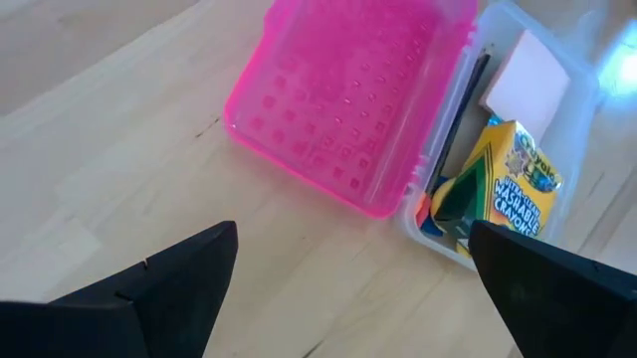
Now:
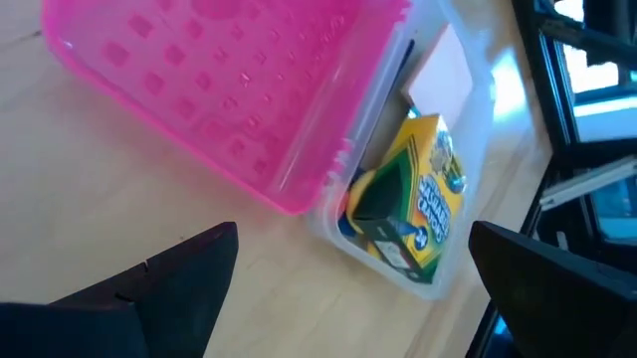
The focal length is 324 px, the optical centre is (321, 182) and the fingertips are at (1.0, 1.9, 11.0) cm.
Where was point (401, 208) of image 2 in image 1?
[476, 209]
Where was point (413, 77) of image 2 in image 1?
[490, 88]
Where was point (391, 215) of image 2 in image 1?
[466, 215]
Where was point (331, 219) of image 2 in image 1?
[413, 222]
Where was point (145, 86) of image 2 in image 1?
[274, 139]
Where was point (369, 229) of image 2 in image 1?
[451, 228]
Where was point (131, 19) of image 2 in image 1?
[264, 99]
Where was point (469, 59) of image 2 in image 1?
[556, 56]
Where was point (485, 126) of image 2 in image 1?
[582, 123]
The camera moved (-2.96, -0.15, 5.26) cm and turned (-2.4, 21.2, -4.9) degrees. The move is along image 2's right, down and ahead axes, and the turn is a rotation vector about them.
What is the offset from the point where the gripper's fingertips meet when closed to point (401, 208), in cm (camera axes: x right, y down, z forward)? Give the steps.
In image 1: (476, 209)
Lens distortion: small
With the camera's turn undone = (476, 209) rotated by (2.4, -21.2, 4.9) degrees = (344, 200)
Shift in x = 344 - 401 = -57 px
Pixels from centre = 344 - 321 = 23 px
Depth = (focal length · move right - pixels from centre · move ahead) / shift = (324 · (-2.96) - 23 · 5.26) / (-57) = (-959.04 - 120.98) / (-57) = -1080.02 / (-57) = 18.9 cm
Right of the camera = (x - centre x) · depth / focal length = (401 - 321) · 18.9 / 324 = 4.7 cm
Down from the camera = (y - centre y) · depth / focal length = (208 - 182) · 18.9 / 324 = 1.5 cm
From the fingertips = (right, down, depth) - fingertips = (4.7, 1.5, 18.9) - (1.0, 1.9, 11.0) = (3.7, -0.4, 7.9) cm
Between the fingers? no
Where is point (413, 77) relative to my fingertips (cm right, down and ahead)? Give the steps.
In image 1: (490, 88)
Lens distortion: small
With the camera's turn undone = (490, 88) rotated by (2.4, -21.2, 4.9) degrees = (365, 93)
Shift in x = 365 - 413 = -48 px
Pixels from centre = 365 - 321 = 44 px
Depth = (focal length · move right - pixels from centre · move ahead) / shift = (324 · (-2.96) - 44 · 5.26) / (-48) = (-959.04 - 231.44) / (-48) = -1190.48 / (-48) = 24.8 cm
Right of the camera = (x - centre x) · depth / focal length = (413 - 321) · 24.8 / 324 = 7.0 cm
Down from the camera = (y - centre y) · depth / focal length = (77 - 182) · 24.8 / 324 = -8.0 cm
From the fingertips = (right, down, depth) - fingertips = (7.0, -8.0, 24.8) - (1.0, 1.9, 11.0) = (6.0, -9.9, 13.8) cm
Between the fingers? no
